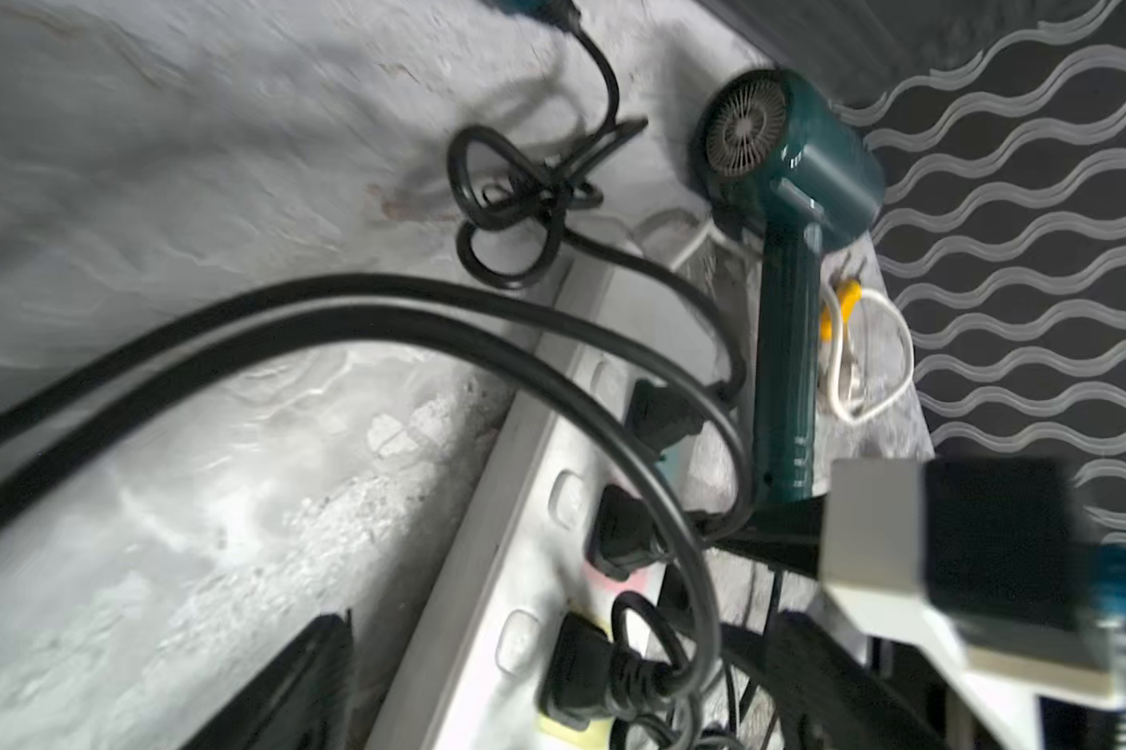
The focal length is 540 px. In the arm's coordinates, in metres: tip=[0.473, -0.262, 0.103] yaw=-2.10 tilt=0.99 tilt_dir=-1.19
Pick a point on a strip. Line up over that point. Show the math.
Strip: at (474, 637)
Spot straight below the gripper: (359, 585)
Offset right in the image ~ 0.024 m
Offset up in the image ~ -0.013 m
Image right, in the arm's axes = (cos(yaw), sin(yaw)) = (cos(-2.10), sin(-2.10)) = (-0.505, -0.863)
Image up, in the arm's axes = (-sin(yaw), cos(yaw)) = (0.863, -0.505)
Move = offset right * image right + offset up * image up = 0.024 * (-0.505, -0.863) + (-0.013) * (0.863, -0.505) = (-0.023, -0.014) m
Target = tip + move = (0.473, -0.262) + (-0.023, -0.014) = (0.450, -0.276) m
Distance to move = sqrt((-0.023)**2 + (-0.014)**2) = 0.027 m
Lined up to begin with (within 0.02 m)? 0.027 >= 0.02, so no
